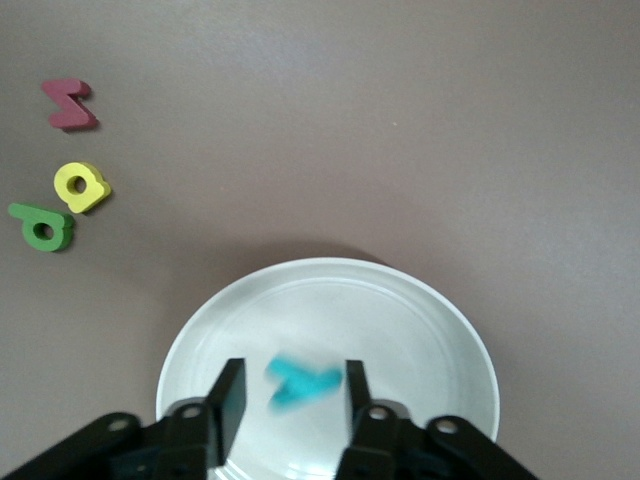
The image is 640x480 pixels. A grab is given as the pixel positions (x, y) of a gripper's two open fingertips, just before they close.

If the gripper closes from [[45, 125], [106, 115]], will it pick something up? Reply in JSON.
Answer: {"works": true}

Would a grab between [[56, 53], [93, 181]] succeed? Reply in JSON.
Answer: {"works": false, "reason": "blocked"}

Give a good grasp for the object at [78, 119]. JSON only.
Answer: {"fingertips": [[32, 108], [112, 100]]}

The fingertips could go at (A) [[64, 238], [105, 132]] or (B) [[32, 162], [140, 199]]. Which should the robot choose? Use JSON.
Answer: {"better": "B", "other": "blocked"}

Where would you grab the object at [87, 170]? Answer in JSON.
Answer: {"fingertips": [[30, 153], [136, 219]]}

